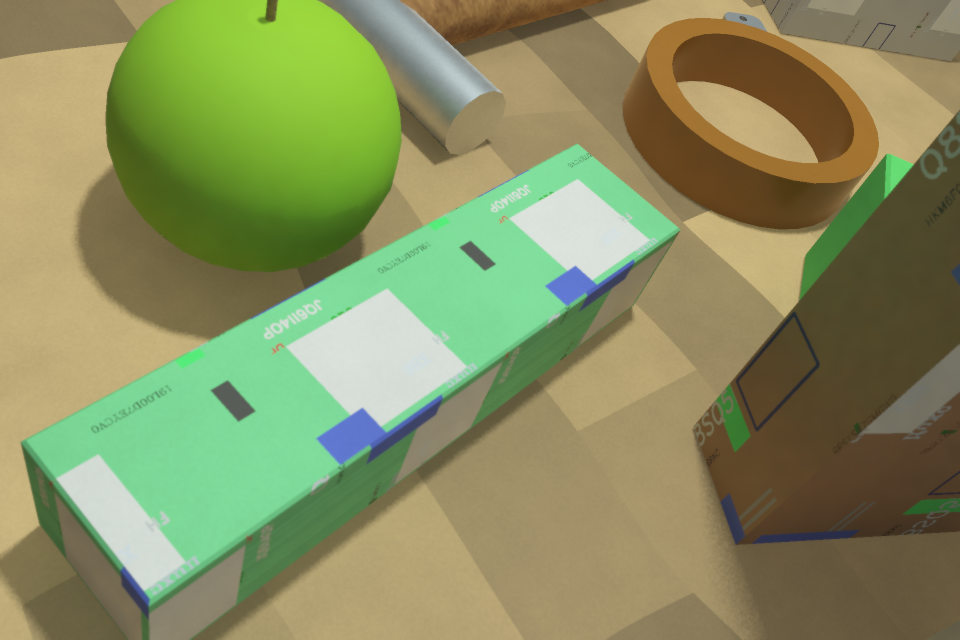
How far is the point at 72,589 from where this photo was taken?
0.196m

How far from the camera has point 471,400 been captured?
0.747ft

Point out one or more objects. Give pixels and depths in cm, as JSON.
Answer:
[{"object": "box", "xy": [333, 395], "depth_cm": 19.9}]

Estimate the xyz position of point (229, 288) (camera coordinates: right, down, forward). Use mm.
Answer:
(-71, -9, 256)

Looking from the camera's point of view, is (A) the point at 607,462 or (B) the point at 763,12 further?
(B) the point at 763,12

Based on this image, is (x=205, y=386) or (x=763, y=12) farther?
(x=763, y=12)

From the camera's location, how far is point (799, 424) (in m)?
0.223

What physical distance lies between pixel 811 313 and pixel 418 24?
0.561ft

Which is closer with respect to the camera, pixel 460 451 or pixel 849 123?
pixel 460 451

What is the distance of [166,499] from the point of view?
17.5 cm

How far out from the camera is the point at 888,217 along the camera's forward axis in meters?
0.197

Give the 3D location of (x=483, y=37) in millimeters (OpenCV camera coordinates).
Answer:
(1, -114, 367)

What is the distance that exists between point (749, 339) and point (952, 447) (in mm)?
88

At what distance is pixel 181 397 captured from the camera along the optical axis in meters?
0.189

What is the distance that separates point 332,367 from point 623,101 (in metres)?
0.209

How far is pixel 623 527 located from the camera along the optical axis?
0.242m

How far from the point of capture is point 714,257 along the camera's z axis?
0.321 m

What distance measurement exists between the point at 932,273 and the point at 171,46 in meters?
0.176
